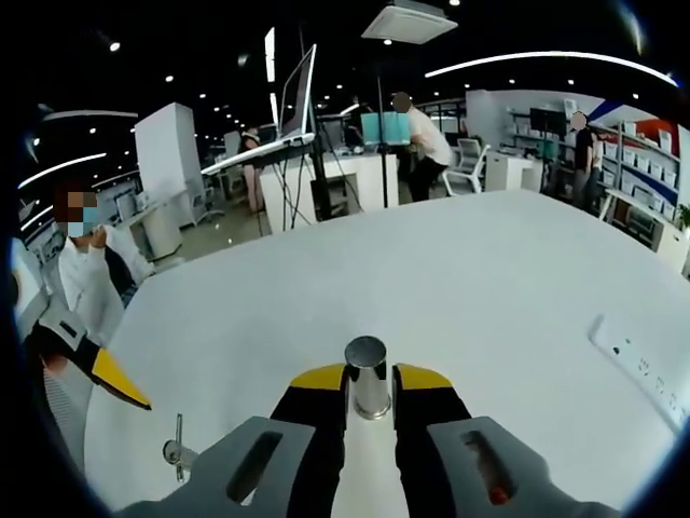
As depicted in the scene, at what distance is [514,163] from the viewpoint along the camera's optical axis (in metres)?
2.315

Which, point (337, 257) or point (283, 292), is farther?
point (337, 257)

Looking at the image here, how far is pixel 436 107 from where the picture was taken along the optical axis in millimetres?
4623

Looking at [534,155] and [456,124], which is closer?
[534,155]

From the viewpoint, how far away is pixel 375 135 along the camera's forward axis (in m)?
1.491

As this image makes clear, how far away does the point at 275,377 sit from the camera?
156 mm

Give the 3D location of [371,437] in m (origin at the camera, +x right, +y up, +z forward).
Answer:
(0.007, -0.108, 0.112)

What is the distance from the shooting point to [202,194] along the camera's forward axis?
3381mm

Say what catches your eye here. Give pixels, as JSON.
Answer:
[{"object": "white power strip", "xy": [647, 372]}]

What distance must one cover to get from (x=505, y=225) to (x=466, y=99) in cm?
624.1

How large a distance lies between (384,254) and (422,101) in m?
6.172

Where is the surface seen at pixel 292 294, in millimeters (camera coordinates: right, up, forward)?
(-75, -34, 250)

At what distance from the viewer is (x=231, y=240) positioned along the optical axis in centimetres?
245.1

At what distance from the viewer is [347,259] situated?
0.308 metres

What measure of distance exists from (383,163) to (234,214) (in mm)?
3042

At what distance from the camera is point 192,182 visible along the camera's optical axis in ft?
9.879

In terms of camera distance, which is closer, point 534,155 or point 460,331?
point 460,331

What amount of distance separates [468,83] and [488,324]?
21.123 ft
